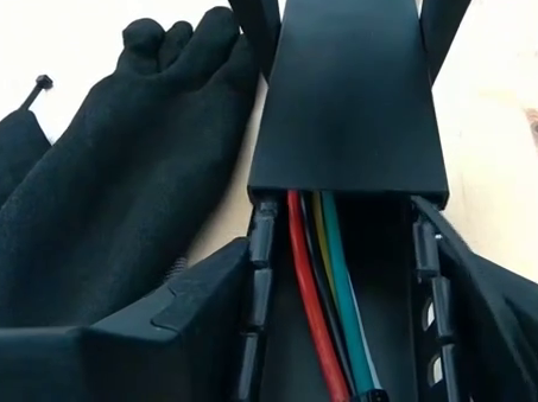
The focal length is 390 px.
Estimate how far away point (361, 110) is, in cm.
11.7
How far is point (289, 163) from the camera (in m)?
0.106
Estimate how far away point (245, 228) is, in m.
0.150
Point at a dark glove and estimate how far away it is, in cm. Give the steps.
Pixel: (100, 218)
Endpoints: (60, 138), (196, 232)
Size in the image = √((196 − 60)² + (232 − 138)²) = 165 px
True size ≈ 6.5 cm
Distance from the camera = focal length × true size / size in the image = 390 × 6.5 / 165 = 15.4 cm
